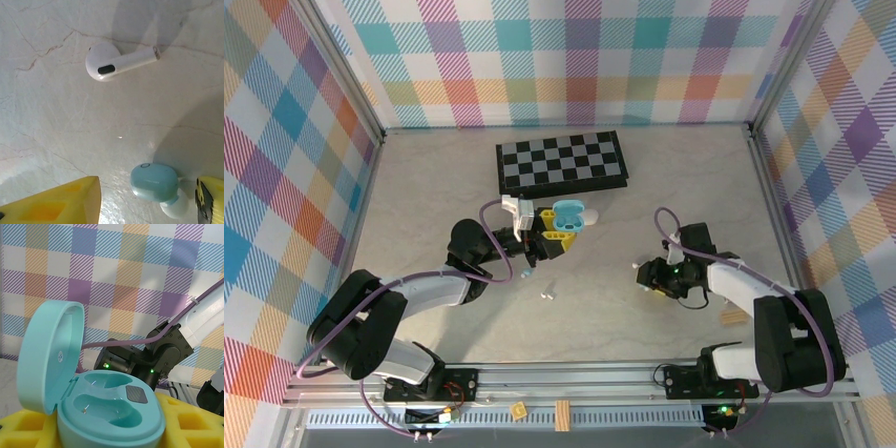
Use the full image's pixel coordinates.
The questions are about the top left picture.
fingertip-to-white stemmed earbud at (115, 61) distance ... 5.2 cm
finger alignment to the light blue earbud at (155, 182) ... right by 0.3 cm, up by 0.2 cm
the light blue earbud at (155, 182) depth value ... 9.3 cm
